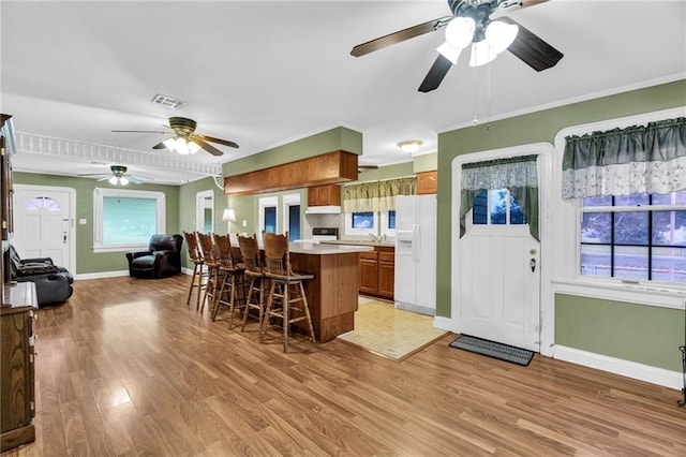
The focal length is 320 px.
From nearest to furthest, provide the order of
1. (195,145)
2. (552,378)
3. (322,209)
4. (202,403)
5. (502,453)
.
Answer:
(502,453) < (202,403) < (552,378) < (195,145) < (322,209)

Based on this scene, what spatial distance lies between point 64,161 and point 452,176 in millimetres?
6556

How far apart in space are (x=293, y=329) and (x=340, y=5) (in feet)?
10.5

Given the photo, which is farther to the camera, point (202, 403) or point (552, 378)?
point (552, 378)

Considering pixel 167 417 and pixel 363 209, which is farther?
pixel 363 209

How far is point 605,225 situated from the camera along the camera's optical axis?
2.92m

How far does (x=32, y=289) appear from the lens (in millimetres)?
2365

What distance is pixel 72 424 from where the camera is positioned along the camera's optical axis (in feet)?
6.55

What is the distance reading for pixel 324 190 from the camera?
6094 millimetres

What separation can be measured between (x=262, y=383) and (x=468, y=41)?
265cm

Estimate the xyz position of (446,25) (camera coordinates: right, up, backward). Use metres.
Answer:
(0.52, 1.01, -1.59)

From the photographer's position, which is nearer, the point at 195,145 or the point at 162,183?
the point at 195,145

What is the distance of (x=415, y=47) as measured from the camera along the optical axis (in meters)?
2.18

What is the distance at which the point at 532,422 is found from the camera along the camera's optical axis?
6.79 ft

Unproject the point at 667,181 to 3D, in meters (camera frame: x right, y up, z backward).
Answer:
(2.54, 0.37, -2.49)

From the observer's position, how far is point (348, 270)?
3695 mm

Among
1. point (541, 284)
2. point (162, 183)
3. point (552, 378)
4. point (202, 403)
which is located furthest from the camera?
point (162, 183)

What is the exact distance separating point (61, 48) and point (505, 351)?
14.7 ft

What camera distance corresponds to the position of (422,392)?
2.43 m

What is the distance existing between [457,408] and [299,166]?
339 cm

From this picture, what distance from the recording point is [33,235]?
6785 millimetres

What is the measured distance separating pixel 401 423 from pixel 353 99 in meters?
2.72

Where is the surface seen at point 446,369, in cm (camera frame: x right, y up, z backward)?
(91, -125, -281)
